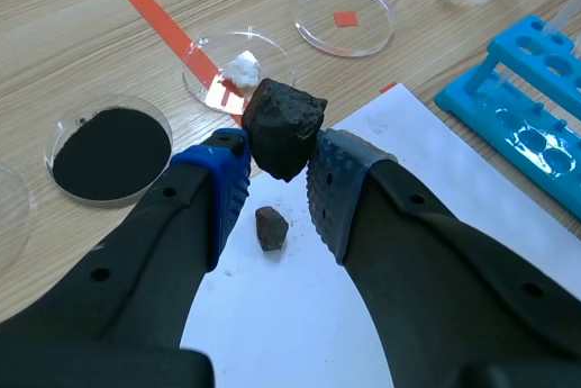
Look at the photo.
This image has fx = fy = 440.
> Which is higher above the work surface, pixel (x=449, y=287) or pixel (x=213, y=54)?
Pixel (x=449, y=287).
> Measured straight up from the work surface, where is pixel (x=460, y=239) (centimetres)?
18.9 centimetres.
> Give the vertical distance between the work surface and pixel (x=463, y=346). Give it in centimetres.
18.4 centimetres.
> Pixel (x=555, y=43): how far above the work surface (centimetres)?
6.7 centimetres.
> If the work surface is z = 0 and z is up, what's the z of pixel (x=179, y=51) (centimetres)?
0.0 centimetres.
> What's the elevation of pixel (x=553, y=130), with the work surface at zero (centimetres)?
1.6 centimetres.
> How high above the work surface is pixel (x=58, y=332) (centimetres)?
19.5 centimetres.
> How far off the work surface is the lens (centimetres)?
26.7 centimetres.
